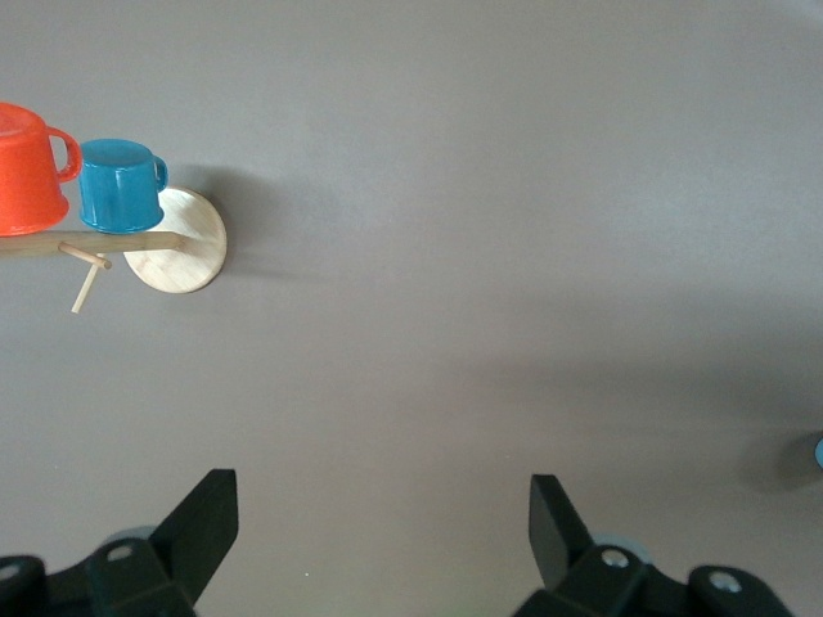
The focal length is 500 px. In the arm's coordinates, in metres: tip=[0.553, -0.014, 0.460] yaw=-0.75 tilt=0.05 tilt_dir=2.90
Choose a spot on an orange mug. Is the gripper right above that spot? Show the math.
Orange mug: at (32, 202)
Spot straight below the gripper: (423, 322)
Gap right in the image ≈ -0.261 m
Gap up in the image ≈ 0.123 m
Image right, in the arm's axes = (cos(yaw), sin(yaw)) = (cos(-0.75), sin(-0.75)) = (0.732, -0.682)
Image up, in the arm's axes = (-sin(yaw), cos(yaw)) = (0.682, 0.732)
Move = gap right × image right + gap up × image up = -0.261 × (0.732, -0.682) + 0.123 × (0.682, 0.732) = (-0.107, 0.268) m
New position = tip + move = (0.553, -0.014) + (-0.107, 0.268) = (0.446, 0.254) m
Length of the move = √((-0.107)² + 0.268²) = 0.289 m
Lined up (within 0.02 m)? 0.289 ≥ 0.02, so no
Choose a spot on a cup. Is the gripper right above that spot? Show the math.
Cup: at (124, 176)
Spot straight below the gripper: (423, 322)
Gap right in the image ≈ -0.272 m
Gap up in the image ≈ 0.160 m
Image right, in the arm's axes = (cos(yaw), sin(yaw)) = (cos(-0.75), sin(-0.75)) = (0.732, -0.682)
Image up, in the arm's axes = (-sin(yaw), cos(yaw)) = (0.682, 0.732)
Move = gap right × image right + gap up × image up = -0.272 × (0.732, -0.682) + 0.160 × (0.682, 0.732) = (-0.090, 0.303) m
New position = tip + move = (0.553, -0.014) + (-0.090, 0.303) = (0.463, 0.289) m
Length of the move = √((-0.090)² + 0.303²) = 0.316 m
Lined up (within 0.02 m)? 0.316 ≥ 0.02, so no
